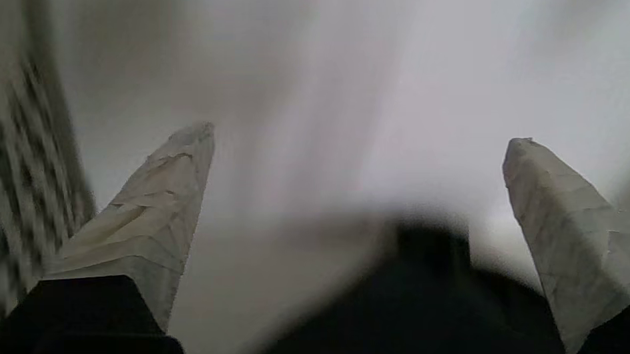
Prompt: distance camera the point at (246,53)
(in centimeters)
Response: The camera is separated from the point at (246,53) by 34.2 centimeters.

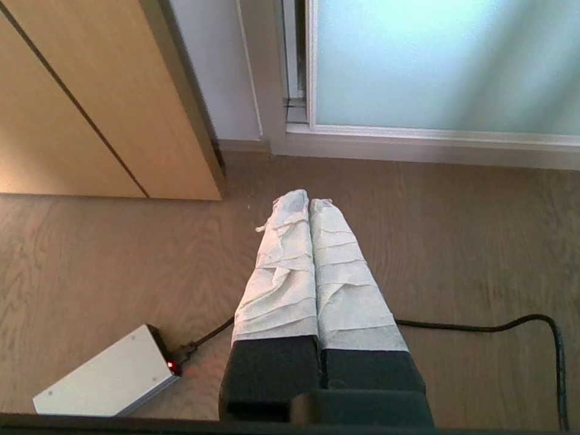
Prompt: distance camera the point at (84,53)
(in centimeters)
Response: The camera is separated from the point at (84,53) by 45.1 centimeters.

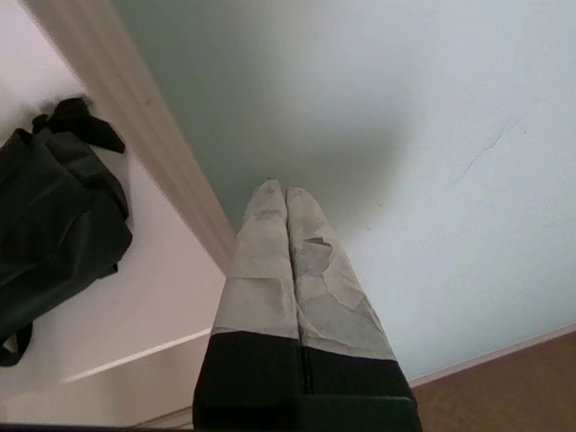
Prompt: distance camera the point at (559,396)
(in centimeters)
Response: The camera is separated from the point at (559,396) by 92.3 centimeters.

